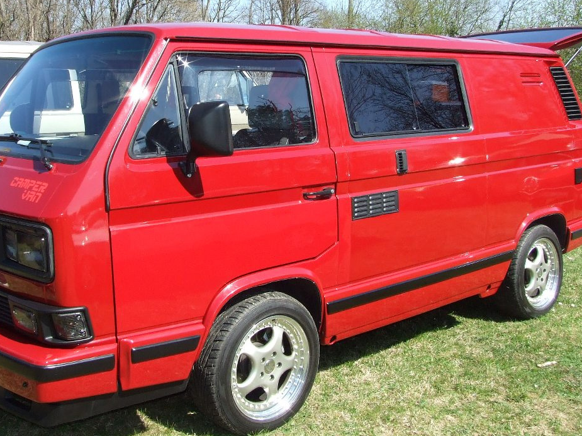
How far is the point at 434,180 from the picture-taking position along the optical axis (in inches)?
167

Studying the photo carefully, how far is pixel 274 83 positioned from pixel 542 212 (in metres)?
2.86

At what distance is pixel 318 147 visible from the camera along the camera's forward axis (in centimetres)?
357

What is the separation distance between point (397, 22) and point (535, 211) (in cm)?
2707

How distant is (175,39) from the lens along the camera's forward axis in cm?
308

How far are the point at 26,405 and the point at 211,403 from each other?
2.98ft

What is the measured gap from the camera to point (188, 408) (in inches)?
151

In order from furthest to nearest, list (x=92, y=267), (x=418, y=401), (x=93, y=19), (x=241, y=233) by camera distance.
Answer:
(x=93, y=19)
(x=418, y=401)
(x=241, y=233)
(x=92, y=267)

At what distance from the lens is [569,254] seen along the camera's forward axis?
746 cm

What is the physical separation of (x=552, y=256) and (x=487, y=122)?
1.56m

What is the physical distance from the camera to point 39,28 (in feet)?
80.8

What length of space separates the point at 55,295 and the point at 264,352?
1252mm

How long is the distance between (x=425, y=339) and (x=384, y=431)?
57.7 inches

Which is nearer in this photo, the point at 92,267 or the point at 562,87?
the point at 92,267

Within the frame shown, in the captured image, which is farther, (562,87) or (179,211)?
(562,87)

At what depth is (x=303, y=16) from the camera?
37761 millimetres

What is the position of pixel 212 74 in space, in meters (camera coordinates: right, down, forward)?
(-0.41, -0.76, 3.21)

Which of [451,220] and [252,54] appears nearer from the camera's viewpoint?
[252,54]

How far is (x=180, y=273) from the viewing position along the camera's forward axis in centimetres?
301

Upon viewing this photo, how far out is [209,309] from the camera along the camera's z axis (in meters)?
3.15

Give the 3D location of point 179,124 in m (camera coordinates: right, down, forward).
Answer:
(-0.56, -0.47, 3.06)

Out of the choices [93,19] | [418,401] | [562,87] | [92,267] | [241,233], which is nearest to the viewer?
[92,267]

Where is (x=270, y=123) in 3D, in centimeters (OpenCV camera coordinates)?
(-12, -53, 342)
